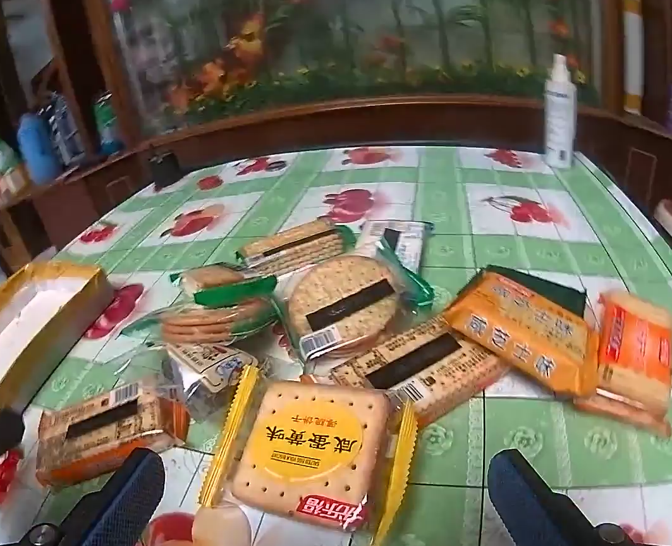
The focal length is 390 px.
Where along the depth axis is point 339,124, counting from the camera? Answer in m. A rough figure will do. 1.27 m
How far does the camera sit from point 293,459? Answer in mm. 164 mm
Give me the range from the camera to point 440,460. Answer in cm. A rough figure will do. 18 cm
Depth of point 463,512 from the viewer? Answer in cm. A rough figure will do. 15 cm
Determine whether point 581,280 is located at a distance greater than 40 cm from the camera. no
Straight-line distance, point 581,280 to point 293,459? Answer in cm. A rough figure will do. 28 cm
